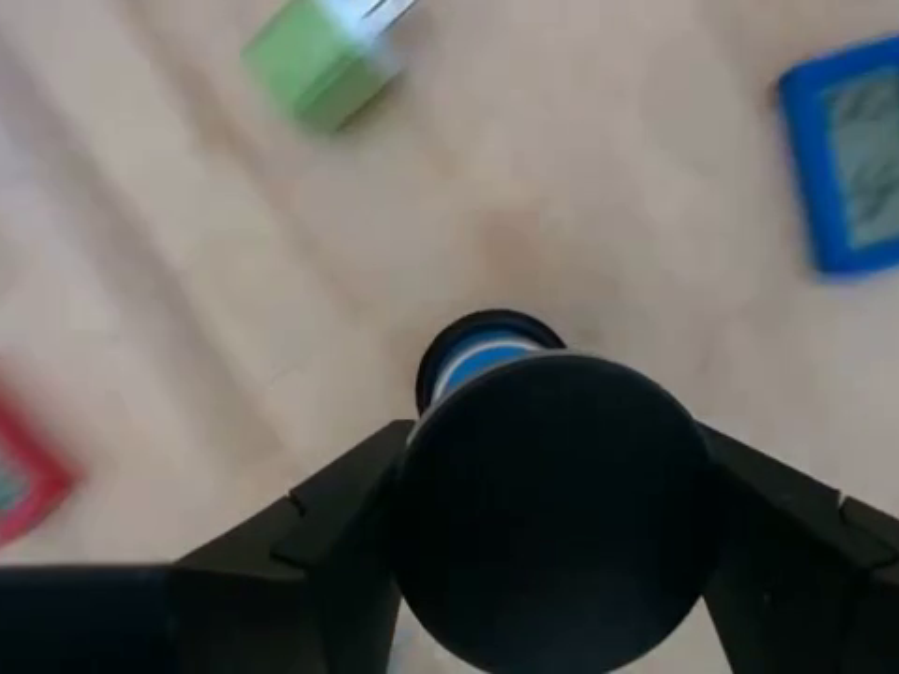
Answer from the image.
(1) Would a robot that believes the black top cap located at (551, 542) is further left than the green plug in this view be mistaken?
Solution: yes
(2) If a flash went off at the camera, which object would its light reach first, the blue clock or the black top cap located at (551, 542)?
Solution: the black top cap
(3) From the viewpoint of someone looking out from the camera, is the blue clock on their left or right?
Solution: right
(4) Viewing this photo the right way up, on which side of the blue clock does the green plug appear: left or right?
Solution: left
(5) If the green plug were put where the black top cap located at (551, 542) is and the black top cap located at (551, 542) where the green plug is, would the black top cap located at (551, 542) be moving toward the camera?
Solution: no
